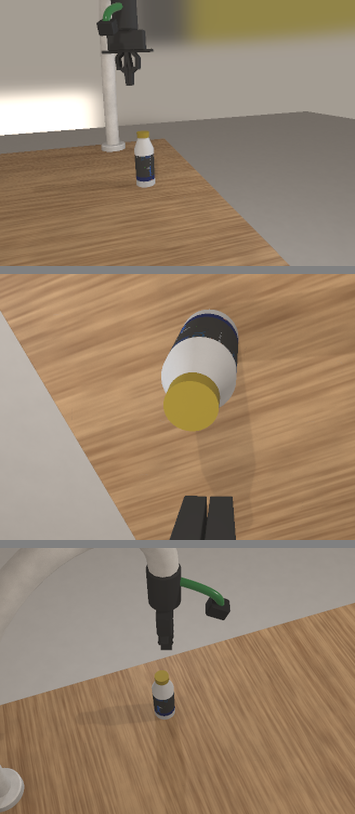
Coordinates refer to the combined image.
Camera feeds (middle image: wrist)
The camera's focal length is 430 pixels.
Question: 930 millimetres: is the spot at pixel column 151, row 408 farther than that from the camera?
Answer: no

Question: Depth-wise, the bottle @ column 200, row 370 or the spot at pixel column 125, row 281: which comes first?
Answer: the bottle @ column 200, row 370

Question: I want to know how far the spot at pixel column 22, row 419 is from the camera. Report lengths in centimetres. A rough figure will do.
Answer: roughly 119 centimetres

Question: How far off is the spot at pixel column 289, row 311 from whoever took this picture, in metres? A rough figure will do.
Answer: roughly 0.33 metres

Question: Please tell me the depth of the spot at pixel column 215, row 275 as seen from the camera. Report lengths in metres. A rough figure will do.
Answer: roughly 0.33 metres

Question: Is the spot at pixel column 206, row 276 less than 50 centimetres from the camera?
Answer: yes

